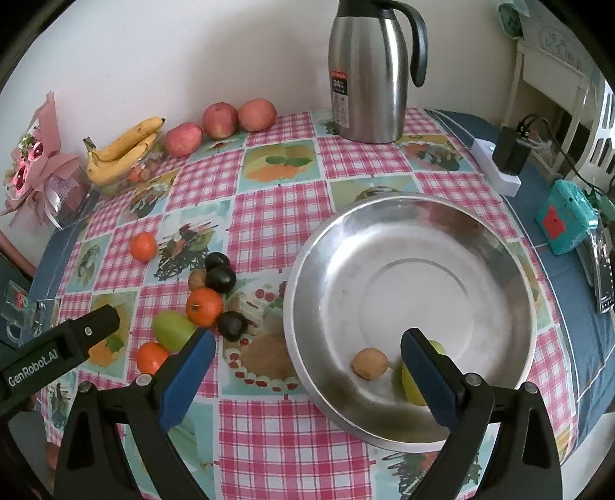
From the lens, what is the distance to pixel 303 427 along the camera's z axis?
15.3 centimetres

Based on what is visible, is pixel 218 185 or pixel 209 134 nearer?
pixel 218 185

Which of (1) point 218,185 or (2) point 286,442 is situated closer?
(2) point 286,442

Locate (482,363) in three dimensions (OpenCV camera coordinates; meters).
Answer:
(0.156, 0.088, 0.152)

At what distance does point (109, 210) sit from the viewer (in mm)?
344

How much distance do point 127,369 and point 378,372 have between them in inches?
10.14

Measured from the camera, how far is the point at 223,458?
0.138 m

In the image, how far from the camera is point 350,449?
137mm

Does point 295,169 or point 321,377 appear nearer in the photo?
point 321,377

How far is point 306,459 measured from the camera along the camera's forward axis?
5.35 inches

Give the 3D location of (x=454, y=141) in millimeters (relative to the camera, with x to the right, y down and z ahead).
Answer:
(267, -221, 320)

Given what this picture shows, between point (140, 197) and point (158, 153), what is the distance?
0.113 metres

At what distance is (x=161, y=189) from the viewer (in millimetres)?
337

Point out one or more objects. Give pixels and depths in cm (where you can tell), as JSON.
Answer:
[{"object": "power strip", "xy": [494, 171], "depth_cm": 24.6}, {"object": "brown kiwi", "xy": [370, 364], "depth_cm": 15.7}, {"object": "steel thermos jug", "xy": [367, 73], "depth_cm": 23.7}, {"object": "green fruit", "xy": [413, 385]}, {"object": "steel bowl", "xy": [500, 246], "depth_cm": 17.7}]

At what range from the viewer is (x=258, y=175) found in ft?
1.018

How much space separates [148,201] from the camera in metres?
0.327

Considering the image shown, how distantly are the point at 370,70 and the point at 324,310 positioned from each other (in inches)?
12.40

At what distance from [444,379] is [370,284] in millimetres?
146
